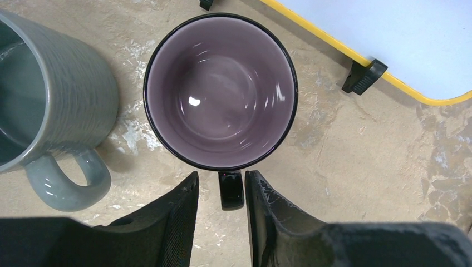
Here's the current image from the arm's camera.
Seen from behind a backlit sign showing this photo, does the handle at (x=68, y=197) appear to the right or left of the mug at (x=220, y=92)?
right

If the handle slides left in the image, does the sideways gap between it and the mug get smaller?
no

